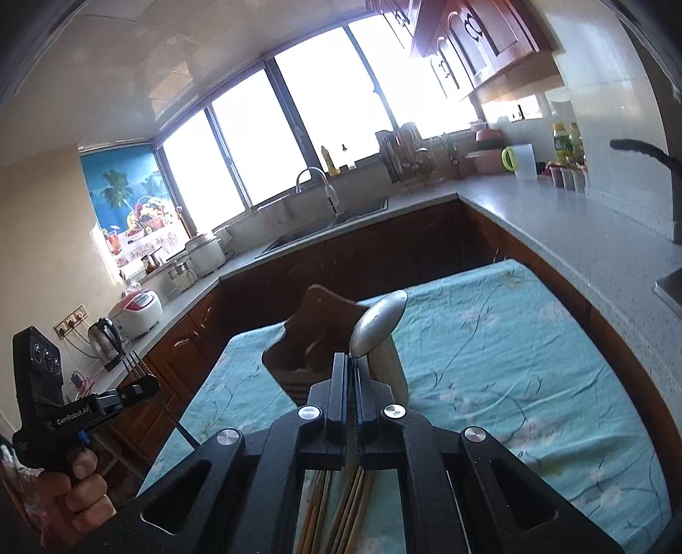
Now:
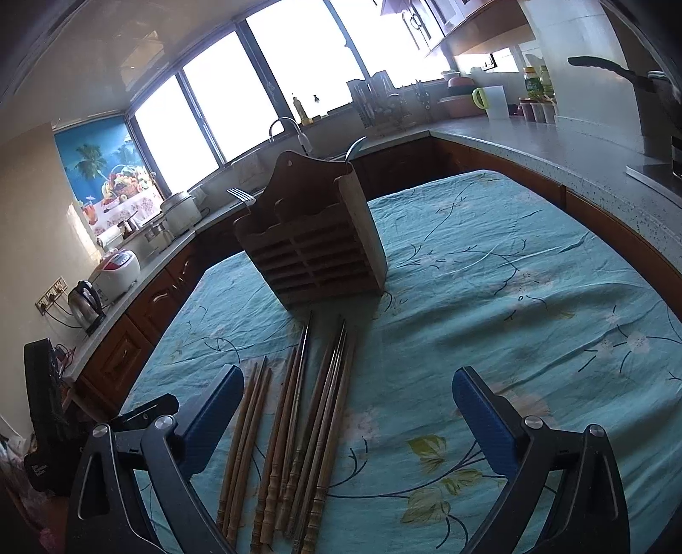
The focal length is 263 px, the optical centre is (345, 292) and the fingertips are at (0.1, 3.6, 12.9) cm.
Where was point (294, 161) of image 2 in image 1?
[323, 299]
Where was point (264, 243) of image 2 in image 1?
[293, 380]
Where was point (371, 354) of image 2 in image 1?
[386, 489]
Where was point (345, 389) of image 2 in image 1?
[362, 517]
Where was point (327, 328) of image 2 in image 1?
[350, 456]
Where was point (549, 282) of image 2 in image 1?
[551, 436]
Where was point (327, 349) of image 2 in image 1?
[349, 476]
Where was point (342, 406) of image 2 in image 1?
[357, 530]
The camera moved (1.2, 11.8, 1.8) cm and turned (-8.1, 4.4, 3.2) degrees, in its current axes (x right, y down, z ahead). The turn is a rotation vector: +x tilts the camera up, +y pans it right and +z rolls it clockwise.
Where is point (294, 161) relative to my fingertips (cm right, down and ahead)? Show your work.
Same point in image 1: (323, 299)
Lens distortion: too large to triangulate
Estimated depth ~ 27.0 cm
Right of the camera ~ -5.9 cm
Down from the camera ~ -15.0 cm
From the fingertips = (right, down, depth) - fingertips = (-5.9, -15.0, 27.0) - (0.1, 3.6, 12.9) = (-6.0, -18.6, 14.1) cm
Between the fingers? no
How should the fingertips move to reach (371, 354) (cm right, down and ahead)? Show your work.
Same point in image 1: (386, 489)
Lens distortion: too large to triangulate
Estimated depth ~ 22.9 cm
Right of the camera = (x - centre x) * depth / focal length = (371 - 345) * 22.9 / 263 = 2.3 cm
Down from the camera = (y - centre y) * depth / focal length = (354 - 292) * 22.9 / 263 = 5.4 cm
From the fingertips = (right, down, depth) - fingertips = (2.3, 5.4, 22.9) - (0.1, 3.6, 12.9) = (2.2, 1.8, 10.0) cm
Between the fingers? no
